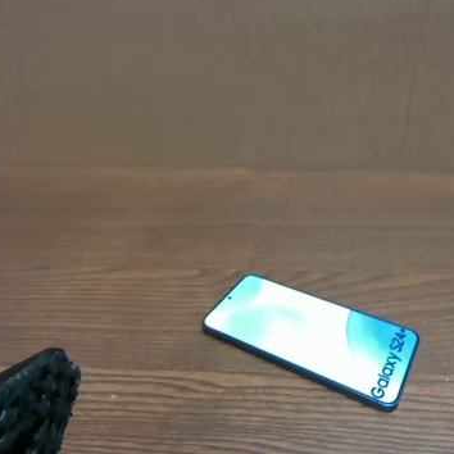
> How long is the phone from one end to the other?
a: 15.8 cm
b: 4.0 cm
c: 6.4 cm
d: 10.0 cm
a
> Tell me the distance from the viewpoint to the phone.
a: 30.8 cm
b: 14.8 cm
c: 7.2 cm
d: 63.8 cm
a
